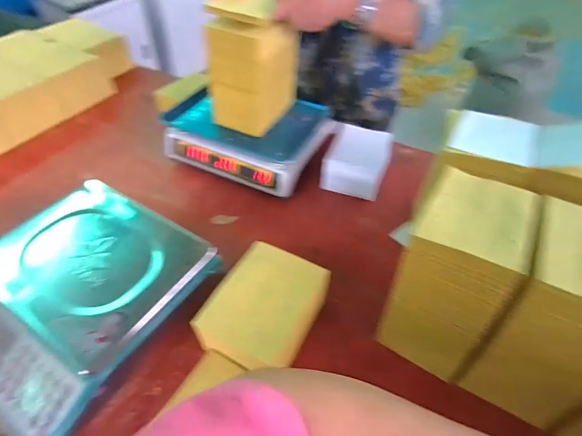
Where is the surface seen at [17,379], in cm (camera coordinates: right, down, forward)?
(-34.6, 20.4, 44.0)

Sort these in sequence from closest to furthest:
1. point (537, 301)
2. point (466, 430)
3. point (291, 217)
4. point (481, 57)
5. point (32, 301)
point (466, 430) < point (537, 301) < point (32, 301) < point (291, 217) < point (481, 57)

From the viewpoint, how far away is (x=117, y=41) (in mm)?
1129

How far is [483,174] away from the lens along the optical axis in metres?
0.543

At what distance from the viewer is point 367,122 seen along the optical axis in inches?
41.75

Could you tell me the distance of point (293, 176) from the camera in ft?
2.391

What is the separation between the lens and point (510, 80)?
2.096 m

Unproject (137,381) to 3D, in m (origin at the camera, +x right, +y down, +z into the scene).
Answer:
(-0.218, 0.233, 0.496)

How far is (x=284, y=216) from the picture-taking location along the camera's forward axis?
71.5 centimetres

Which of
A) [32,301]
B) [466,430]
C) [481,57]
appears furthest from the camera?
[481,57]

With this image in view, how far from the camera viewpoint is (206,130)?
0.785m

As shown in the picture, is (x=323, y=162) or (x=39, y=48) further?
(x=39, y=48)

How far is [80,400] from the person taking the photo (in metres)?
0.417

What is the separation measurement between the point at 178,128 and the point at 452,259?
637mm

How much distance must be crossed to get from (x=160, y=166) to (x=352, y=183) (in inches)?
17.44

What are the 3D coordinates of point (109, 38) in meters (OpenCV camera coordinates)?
(-0.575, -0.570, 1.105)

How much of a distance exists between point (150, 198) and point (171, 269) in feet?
0.801

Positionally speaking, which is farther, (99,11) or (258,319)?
(99,11)

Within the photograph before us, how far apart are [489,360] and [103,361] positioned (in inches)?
19.30

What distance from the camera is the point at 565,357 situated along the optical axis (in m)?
0.404

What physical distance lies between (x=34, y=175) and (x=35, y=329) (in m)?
0.479

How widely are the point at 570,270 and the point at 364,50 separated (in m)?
0.734
